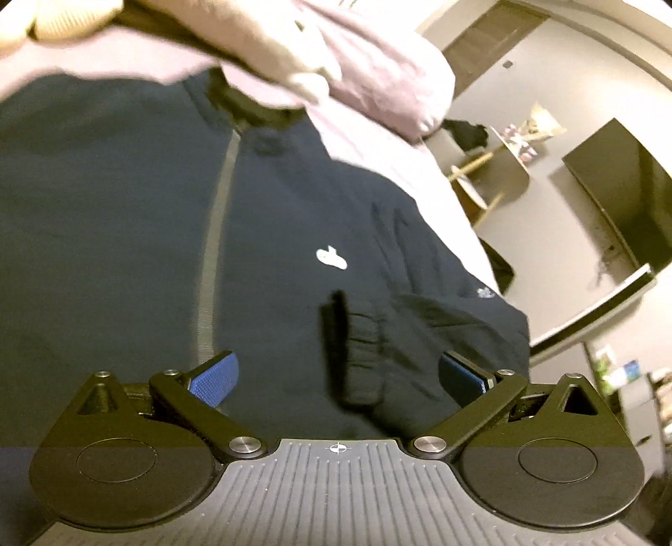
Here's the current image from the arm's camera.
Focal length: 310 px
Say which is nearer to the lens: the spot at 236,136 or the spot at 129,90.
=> the spot at 129,90
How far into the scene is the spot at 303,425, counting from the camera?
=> about 6.9 inches
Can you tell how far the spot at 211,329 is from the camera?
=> about 7.1 inches
